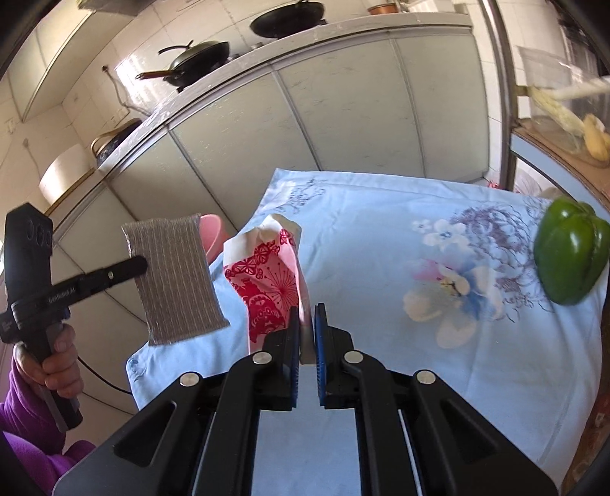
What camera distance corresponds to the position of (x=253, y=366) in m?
0.07

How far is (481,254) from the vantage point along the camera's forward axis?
0.613ft

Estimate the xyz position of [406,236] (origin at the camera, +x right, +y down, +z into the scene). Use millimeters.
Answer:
(112, -13, 243)

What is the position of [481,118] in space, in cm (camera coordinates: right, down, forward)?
(71.6, -53.0, 64.2)

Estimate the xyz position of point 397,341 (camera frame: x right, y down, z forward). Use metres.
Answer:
(0.077, 0.077, 0.174)

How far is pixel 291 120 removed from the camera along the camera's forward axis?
2.171 feet

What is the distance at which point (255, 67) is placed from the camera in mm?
531

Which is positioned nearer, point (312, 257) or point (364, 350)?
point (364, 350)

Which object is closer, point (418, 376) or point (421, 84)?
point (418, 376)

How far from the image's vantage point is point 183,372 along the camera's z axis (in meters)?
0.23

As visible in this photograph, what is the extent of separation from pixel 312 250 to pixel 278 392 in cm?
23.0

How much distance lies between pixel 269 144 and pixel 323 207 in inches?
19.28

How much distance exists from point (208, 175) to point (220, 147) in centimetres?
11.4

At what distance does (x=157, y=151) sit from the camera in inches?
25.86

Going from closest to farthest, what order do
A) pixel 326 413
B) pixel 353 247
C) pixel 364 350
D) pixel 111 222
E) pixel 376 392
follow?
1. pixel 376 392
2. pixel 326 413
3. pixel 364 350
4. pixel 353 247
5. pixel 111 222

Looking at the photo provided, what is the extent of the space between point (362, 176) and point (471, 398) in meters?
0.31

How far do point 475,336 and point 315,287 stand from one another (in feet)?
0.55

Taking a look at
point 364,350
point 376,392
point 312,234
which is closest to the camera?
point 376,392

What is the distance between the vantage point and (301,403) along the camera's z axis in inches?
6.56

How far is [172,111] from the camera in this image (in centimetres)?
56.6

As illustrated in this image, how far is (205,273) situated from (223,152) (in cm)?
61.9

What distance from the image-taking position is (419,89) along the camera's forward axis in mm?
592

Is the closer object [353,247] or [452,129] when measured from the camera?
[353,247]
